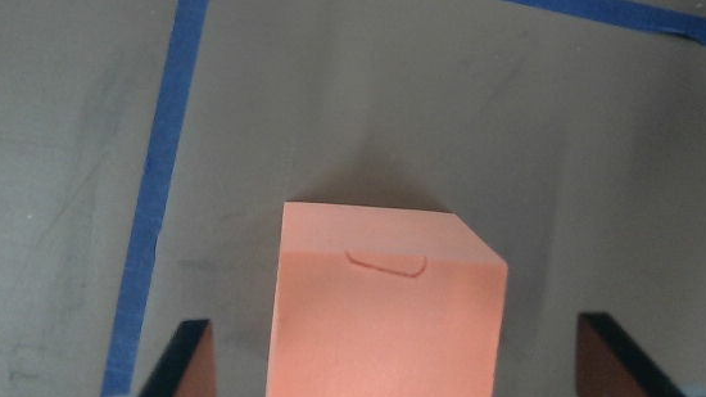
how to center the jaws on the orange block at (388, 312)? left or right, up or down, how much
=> 1 millimeter left / 7 millimeters up
